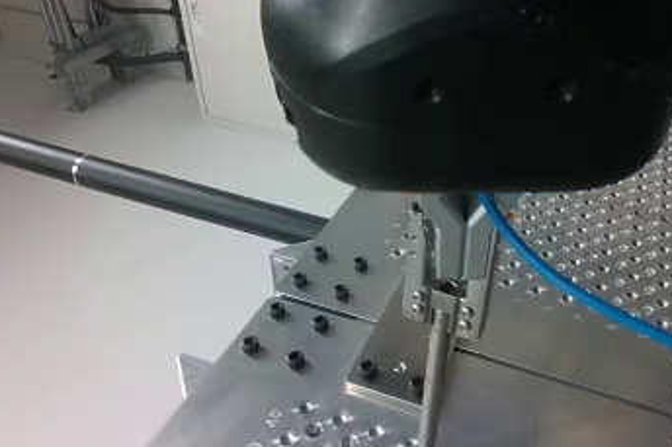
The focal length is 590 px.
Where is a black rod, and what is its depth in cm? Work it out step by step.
Position in the image: (278, 223)
Edge pixels: (153, 205), (161, 175)
Apparent span = √((161 − 153)² + (205 − 175)²) = 31 px
Real span ≈ 2.7 cm
Distance from the camera = focal length × real span ÷ apparent span = 590 × 2.7 ÷ 31 = 51.4 cm
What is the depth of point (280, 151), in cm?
179.7
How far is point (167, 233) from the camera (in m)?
1.500
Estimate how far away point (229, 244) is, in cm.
147.2
